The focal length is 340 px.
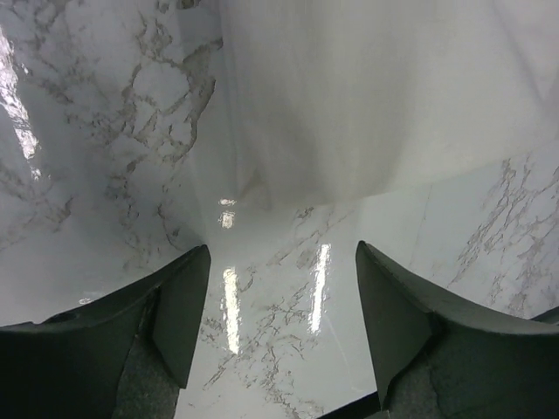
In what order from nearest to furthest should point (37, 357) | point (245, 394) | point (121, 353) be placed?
point (37, 357) → point (121, 353) → point (245, 394)

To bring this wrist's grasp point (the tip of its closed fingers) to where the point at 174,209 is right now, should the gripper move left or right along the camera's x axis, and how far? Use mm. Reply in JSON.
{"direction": "left", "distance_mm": 42}

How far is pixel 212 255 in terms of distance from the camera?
0.508 feet

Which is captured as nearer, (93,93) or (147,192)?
(93,93)

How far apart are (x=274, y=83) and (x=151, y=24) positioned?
46 millimetres

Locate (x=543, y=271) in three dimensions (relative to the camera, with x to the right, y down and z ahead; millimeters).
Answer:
(252, 59, 328)

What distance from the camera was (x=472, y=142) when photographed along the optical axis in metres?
0.194

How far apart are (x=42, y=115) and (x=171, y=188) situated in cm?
4.6

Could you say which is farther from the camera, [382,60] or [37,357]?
[382,60]

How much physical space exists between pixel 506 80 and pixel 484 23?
1.55 inches

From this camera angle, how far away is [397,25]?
0.139 metres

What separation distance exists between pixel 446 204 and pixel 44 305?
21.4 cm

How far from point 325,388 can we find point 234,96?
0.737 ft

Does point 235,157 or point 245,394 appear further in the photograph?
point 245,394

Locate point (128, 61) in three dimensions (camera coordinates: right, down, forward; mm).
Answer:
(-49, -47, 106)

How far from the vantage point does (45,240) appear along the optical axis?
0.396 ft

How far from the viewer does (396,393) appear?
0.314ft

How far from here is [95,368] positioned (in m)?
0.061

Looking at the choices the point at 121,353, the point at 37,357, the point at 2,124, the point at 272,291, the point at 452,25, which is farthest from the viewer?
the point at 272,291

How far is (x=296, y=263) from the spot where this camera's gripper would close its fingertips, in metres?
0.032

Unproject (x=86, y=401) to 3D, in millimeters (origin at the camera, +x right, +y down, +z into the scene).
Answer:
(-37, 36, 63)

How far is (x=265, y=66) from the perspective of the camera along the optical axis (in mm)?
125

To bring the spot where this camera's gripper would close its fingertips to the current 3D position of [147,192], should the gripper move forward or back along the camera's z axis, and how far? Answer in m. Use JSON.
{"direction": "back", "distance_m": 0.021}

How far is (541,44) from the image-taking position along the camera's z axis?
0.178m

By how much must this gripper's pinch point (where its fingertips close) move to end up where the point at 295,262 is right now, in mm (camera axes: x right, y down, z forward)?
(8, 8, 30)

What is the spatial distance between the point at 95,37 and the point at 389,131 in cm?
12.5

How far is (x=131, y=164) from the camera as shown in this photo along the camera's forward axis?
12.1cm
